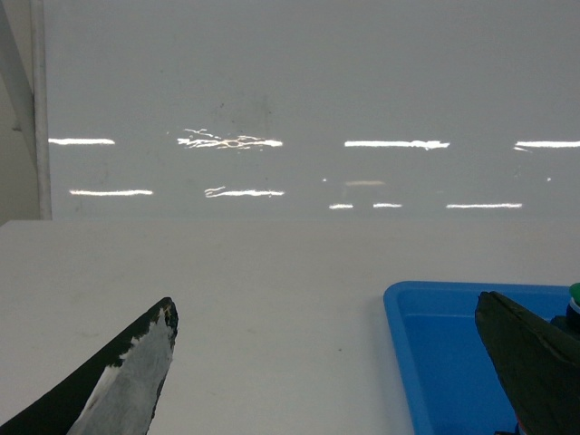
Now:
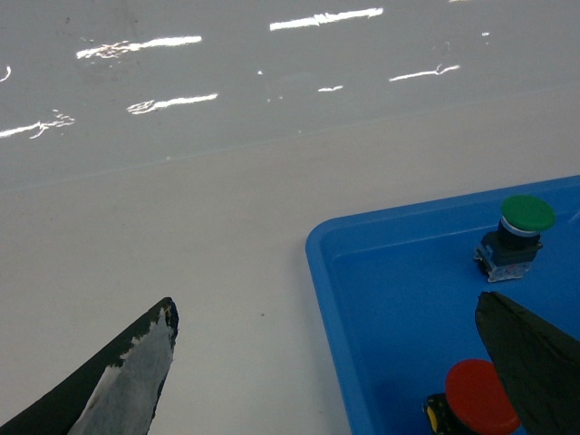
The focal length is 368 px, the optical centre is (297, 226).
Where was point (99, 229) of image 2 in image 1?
[203, 260]
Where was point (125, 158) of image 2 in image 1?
[230, 212]
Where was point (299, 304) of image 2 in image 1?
[373, 348]
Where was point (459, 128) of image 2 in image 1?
[523, 239]
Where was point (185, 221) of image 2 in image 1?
[275, 267]
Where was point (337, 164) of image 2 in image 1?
[410, 248]
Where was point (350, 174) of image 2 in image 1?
[421, 257]
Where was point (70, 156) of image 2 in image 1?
[189, 203]
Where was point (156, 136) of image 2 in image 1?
[259, 200]
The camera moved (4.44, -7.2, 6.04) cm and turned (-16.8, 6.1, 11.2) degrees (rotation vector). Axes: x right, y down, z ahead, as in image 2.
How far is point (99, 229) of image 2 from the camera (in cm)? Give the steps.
Match in image 1: (203, 260)
Lens distortion: small
Corrected for the turn = (203, 260) rotated by (16.8, -6.1, -11.2) degrees = (157, 174)
Parallax in x = 157 - 99 = 58 px
Pixels from centre = 157 - 297 = -140 px
Depth = (focal length * move right - pixels from centre * move ahead) / parallax = (368 * 4.44 - (-140) * 6.04) / 58 = (1633.92 - (-845.6)) / 58 = 2479.52 / 58 = 42.8 cm
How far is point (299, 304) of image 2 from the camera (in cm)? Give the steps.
Match in image 1: (373, 348)
Lens distortion: small
Corrected for the turn = (373, 348) rotated by (16.8, -6.1, -11.2) degrees = (341, 223)
Parallax in y = 223 - 304 = -81 px
Pixels from centre = 223 - 226 = -3 px
Depth = (focal length * move down - pixels from centre * move ahead) / parallax = (368 * (-7.2) - (-3) * 6.04) / (-81) = (-2649.6 - (-18.12)) / (-81) = -2631.48 / (-81) = 32.5 cm
